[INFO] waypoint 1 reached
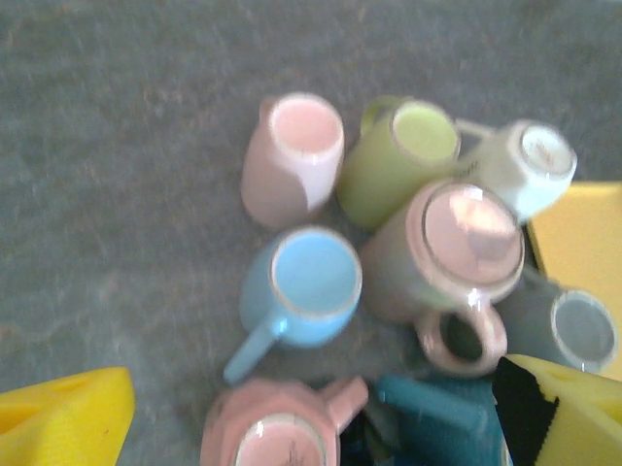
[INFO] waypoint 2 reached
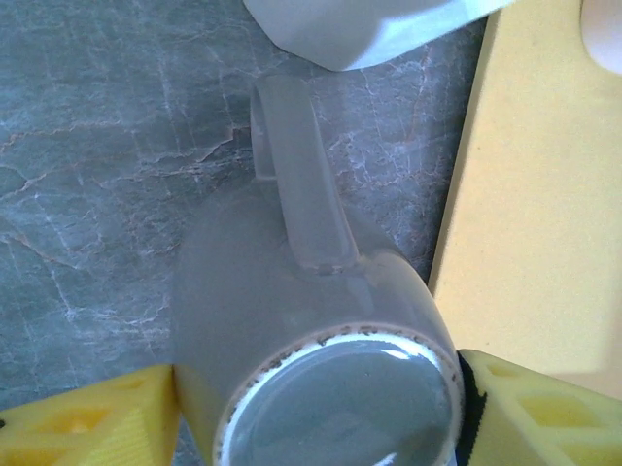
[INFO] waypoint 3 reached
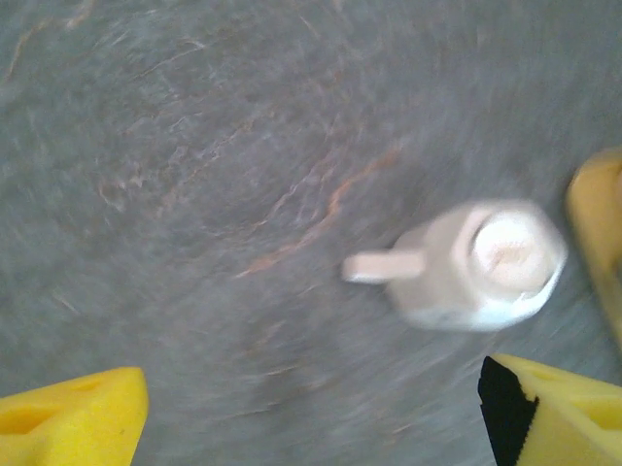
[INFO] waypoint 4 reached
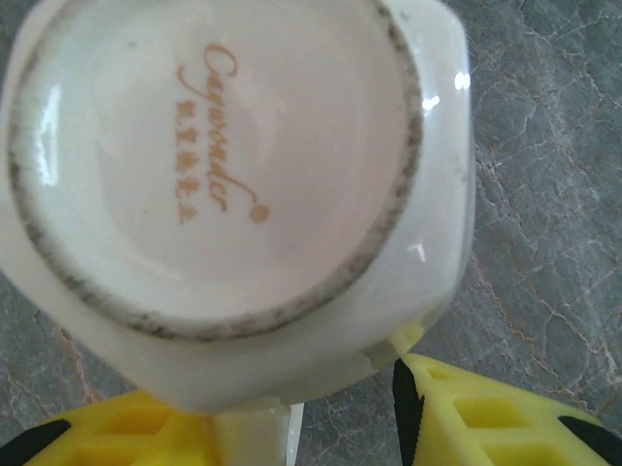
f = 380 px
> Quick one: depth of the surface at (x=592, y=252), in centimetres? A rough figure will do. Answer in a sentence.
The surface at (x=592, y=252) lies at roughly 14 centimetres from the camera.
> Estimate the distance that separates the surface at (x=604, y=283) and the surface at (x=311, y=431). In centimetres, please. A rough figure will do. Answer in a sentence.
The straight-line distance between the surface at (x=604, y=283) and the surface at (x=311, y=431) is 12 centimetres.
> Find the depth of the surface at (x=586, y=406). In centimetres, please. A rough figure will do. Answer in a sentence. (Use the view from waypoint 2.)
The range from the camera to the surface at (x=586, y=406) is 7 centimetres.
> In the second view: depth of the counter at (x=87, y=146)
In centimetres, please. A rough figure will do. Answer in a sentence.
The counter at (x=87, y=146) appears at a camera distance of 14 centimetres.
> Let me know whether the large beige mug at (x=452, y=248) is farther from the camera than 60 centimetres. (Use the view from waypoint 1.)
No.
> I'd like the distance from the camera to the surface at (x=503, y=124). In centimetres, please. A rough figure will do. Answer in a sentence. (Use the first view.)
The picture puts the surface at (x=503, y=124) at a depth of 45 centimetres.
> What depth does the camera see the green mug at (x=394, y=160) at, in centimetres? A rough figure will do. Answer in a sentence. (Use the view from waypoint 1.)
The z-distance from the camera to the green mug at (x=394, y=160) is 28 centimetres.
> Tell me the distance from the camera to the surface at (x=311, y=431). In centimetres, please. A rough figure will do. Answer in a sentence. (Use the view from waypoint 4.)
From where the picture was taken, the surface at (x=311, y=431) is about 14 centimetres away.
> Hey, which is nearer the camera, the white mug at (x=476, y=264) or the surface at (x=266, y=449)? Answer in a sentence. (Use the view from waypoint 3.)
For the white mug at (x=476, y=264) versus the surface at (x=266, y=449), closer to the camera is the white mug at (x=476, y=264).
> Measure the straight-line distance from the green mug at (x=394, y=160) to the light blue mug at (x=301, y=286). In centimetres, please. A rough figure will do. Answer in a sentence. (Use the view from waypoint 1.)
The Euclidean distance from the green mug at (x=394, y=160) to the light blue mug at (x=301, y=286) measures 12 centimetres.
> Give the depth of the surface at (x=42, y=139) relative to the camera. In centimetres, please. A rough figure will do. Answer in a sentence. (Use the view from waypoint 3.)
The distance between the camera and the surface at (x=42, y=139) comes out to 32 centimetres.
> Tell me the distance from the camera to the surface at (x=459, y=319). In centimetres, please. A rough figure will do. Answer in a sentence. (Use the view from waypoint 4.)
The surface at (x=459, y=319) is at a depth of 14 centimetres.
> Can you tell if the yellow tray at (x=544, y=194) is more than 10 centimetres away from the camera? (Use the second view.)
Yes.
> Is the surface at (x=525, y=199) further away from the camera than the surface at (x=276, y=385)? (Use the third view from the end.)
Yes.
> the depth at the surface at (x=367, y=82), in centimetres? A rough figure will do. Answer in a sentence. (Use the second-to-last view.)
The surface at (x=367, y=82) appears at a camera distance of 34 centimetres.
